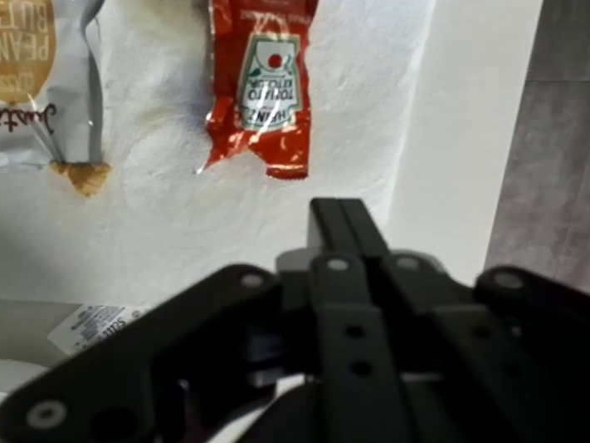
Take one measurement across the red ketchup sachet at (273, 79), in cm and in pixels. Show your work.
Real span ≈ 3.4 cm
Edges: (211, 74), (309, 82)
Span in the image = √((309 - 211)² + (82 - 74)²) = 98 px
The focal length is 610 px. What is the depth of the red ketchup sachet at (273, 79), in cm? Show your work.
Depth = focal length · real span / span in the image = 610 · 3.4 / 98 = 21.2 cm
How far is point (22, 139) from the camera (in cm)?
21.2
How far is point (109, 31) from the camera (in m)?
0.205
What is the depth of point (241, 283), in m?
0.119
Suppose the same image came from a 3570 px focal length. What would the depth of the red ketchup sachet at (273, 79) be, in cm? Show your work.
Depth = focal length · real span / span in the image = 3570 · 3.4 / 98 = 123.9 cm
